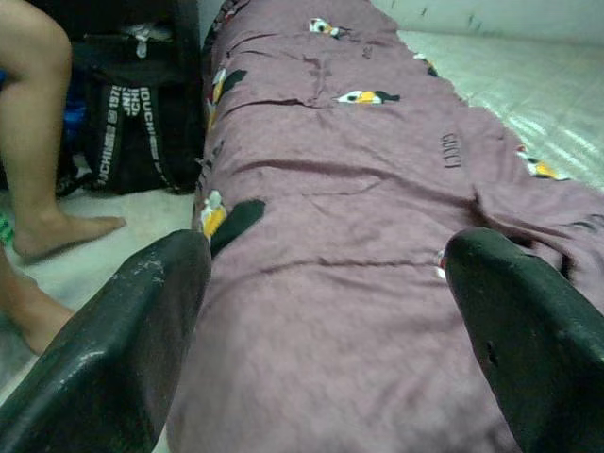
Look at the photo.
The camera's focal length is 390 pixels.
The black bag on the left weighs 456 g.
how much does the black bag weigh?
The black bag weighs 456 g.

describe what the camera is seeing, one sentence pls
A long mauve printed fabric-covered surface stretches away between two dark gripper fingers, with someone's bare legs and a black bag with white lettering on the left.

Estimate the distance from the camera to the spot at pixel (153, 99). Give it in cm.
99.8 centimetres

What's the distance to the spot at pixel (336, 349) from the camera position? Give it in cm.
30.2 centimetres

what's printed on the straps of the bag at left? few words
white lettering and numbers

Which is further off, the spot at pixel (223, 423) or the black bag located at (132, 132)?
the black bag located at (132, 132)

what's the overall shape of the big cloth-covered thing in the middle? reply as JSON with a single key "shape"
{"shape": "long rectangle"}

Calculate the distance from the spot at pixel (336, 349) to the black bag located at (132, 132). Give it in cm.
92.8 centimetres

